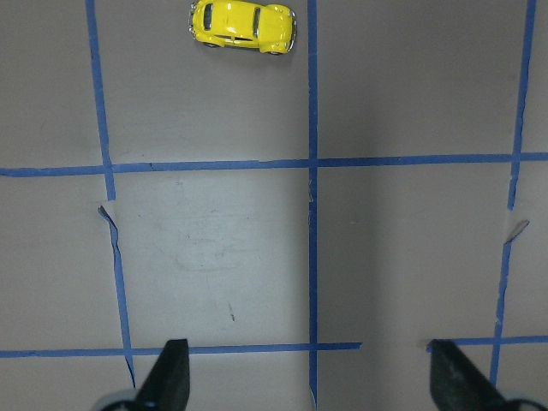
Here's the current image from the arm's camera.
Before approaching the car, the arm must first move 0.072 m left and 0.221 m up.
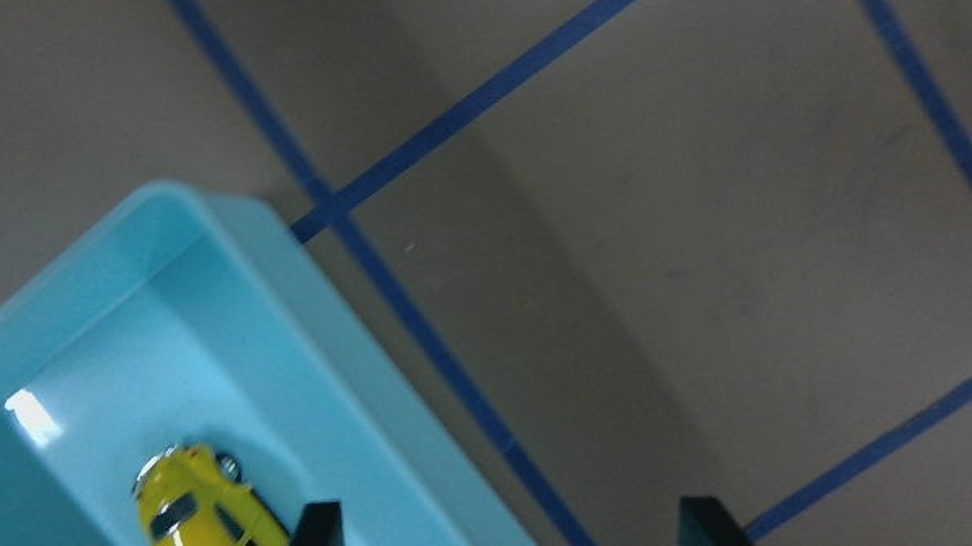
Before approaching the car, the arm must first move 0.113 m left and 0.073 m down.
